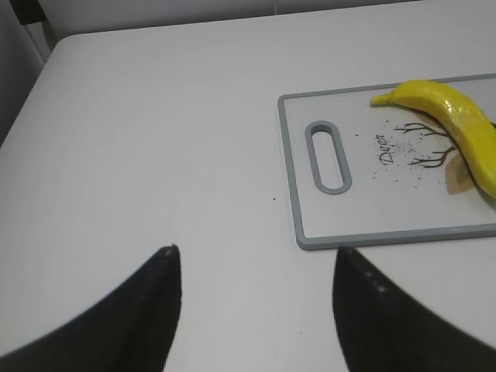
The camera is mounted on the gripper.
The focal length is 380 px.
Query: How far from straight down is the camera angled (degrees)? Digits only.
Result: 37
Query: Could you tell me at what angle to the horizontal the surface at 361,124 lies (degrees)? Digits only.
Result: 1
